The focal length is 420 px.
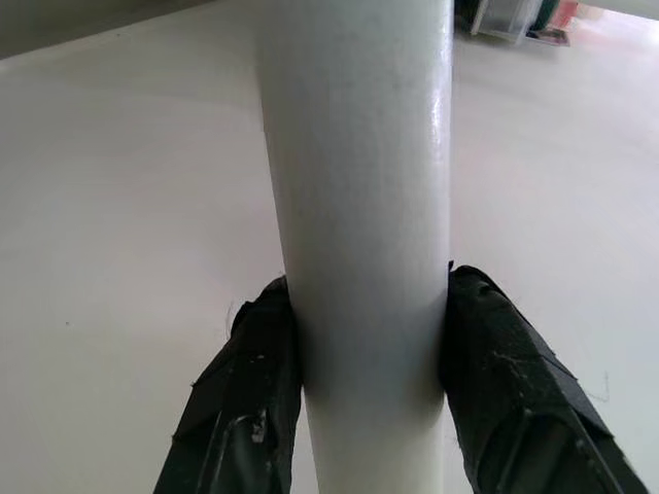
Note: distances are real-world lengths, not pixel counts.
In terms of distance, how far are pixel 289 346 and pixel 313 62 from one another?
0.047 m

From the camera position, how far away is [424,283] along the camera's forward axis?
7.3 centimetres

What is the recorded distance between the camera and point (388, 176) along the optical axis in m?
0.064

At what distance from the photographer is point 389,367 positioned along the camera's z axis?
0.250 feet

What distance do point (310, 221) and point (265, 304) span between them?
2.2cm

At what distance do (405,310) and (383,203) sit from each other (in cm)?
2.0

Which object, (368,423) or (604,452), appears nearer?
(604,452)

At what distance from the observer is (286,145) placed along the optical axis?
6.7cm

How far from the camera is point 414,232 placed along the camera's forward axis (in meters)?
0.069

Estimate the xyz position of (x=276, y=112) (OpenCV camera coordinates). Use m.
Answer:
(-0.009, -0.021, 0.067)

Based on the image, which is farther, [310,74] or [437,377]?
[437,377]

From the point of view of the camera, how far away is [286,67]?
0.205ft

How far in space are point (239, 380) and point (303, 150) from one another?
37 mm

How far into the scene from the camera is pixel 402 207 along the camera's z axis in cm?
6.7

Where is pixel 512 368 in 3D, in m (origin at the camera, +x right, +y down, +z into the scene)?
(0.027, 0.019, 0.062)

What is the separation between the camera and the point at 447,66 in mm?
65

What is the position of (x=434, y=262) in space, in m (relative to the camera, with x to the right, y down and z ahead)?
(0.018, 0.004, 0.073)

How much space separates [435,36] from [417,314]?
0.045 m

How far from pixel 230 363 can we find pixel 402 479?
0.052 metres

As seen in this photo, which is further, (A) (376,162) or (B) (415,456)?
(B) (415,456)

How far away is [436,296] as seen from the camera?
76mm
